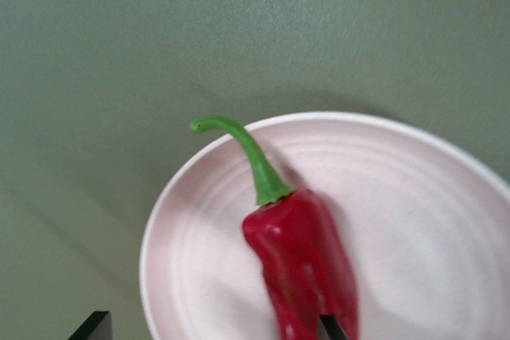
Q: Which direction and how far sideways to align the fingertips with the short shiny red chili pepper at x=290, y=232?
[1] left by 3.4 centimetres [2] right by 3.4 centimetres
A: 2
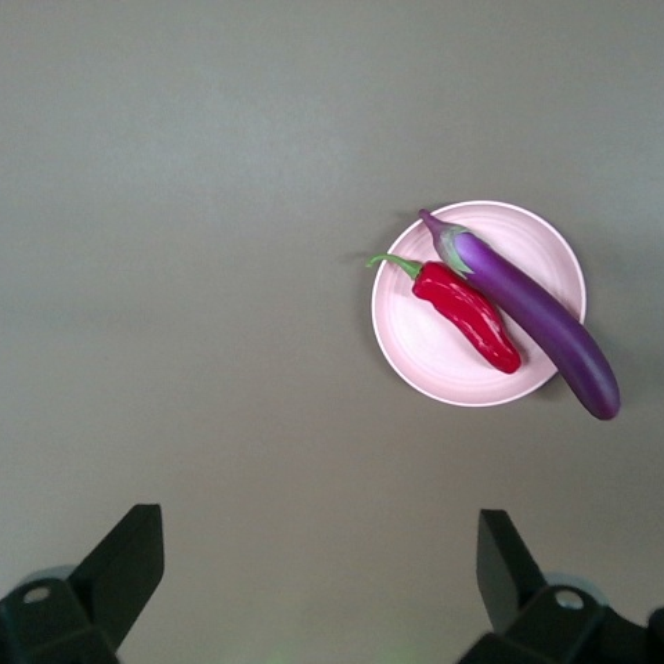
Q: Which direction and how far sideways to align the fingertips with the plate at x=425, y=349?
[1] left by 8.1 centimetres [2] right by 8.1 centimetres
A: 2
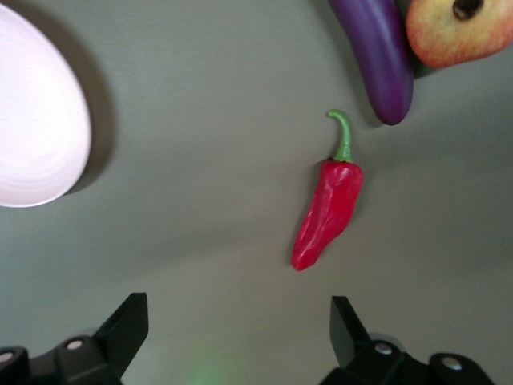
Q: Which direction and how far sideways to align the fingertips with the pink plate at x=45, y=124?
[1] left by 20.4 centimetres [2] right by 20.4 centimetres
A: 1
